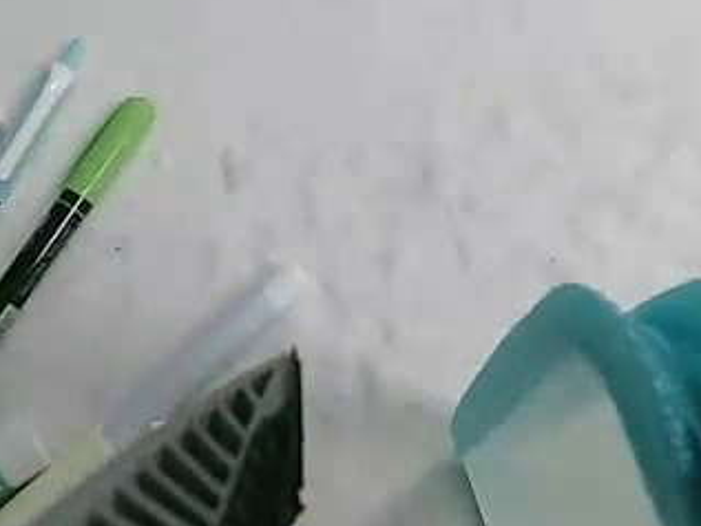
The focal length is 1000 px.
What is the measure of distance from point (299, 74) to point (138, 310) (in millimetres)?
94

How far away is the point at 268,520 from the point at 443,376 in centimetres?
20.1

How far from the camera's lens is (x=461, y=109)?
0.333m

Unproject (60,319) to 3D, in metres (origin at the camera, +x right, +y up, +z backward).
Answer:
(-0.089, -0.017, -0.310)

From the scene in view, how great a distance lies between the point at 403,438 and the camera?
0.308 m

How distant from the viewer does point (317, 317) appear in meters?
0.314

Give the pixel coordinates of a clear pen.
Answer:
(215, 350)

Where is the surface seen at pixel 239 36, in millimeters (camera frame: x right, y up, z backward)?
(-38, 77, -334)

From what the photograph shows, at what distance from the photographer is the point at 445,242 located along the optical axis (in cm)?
32.2

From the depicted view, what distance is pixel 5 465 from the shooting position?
0.289 metres

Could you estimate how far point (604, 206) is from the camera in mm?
328

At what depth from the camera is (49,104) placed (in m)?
0.325

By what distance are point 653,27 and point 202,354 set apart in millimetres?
190

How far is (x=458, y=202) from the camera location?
0.325 m

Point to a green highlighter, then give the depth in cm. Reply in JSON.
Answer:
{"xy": [25, 283], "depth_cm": 29.7}

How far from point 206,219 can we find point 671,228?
0.152 m
